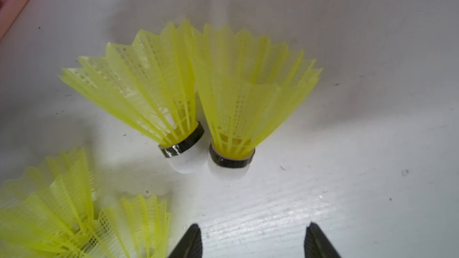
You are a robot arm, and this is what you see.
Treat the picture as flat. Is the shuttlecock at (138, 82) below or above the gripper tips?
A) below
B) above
B
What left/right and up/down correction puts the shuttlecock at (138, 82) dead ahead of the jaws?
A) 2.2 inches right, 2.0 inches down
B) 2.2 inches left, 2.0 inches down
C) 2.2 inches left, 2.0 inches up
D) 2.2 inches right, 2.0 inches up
C
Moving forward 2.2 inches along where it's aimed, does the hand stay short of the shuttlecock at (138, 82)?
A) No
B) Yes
A
